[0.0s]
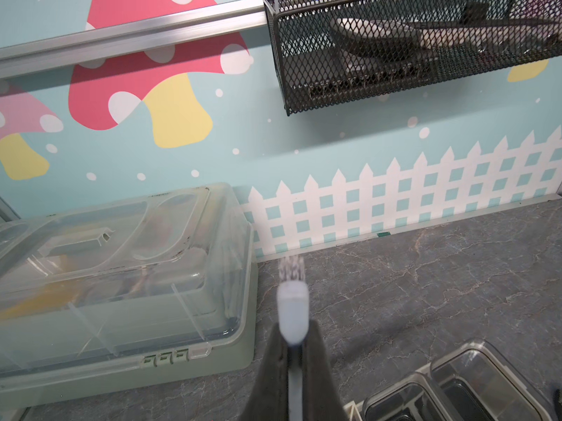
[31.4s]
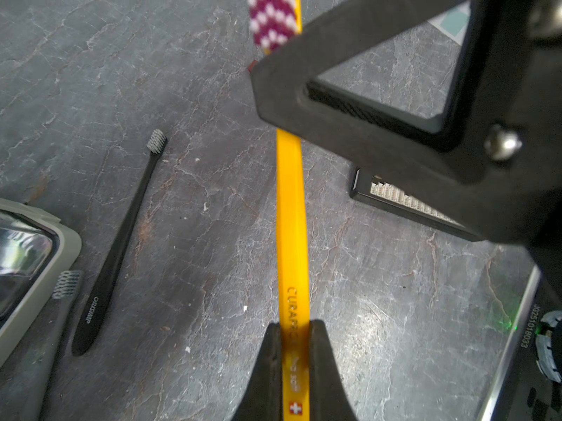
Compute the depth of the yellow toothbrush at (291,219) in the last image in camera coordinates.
Around 9.7 cm.
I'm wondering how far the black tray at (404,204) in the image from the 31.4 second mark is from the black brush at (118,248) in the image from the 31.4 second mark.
About 26.4 cm apart.
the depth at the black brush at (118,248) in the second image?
The depth is 21.3 cm.
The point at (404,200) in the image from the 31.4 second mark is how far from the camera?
Around 22.7 cm.
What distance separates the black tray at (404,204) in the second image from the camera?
22.6 cm from the camera.
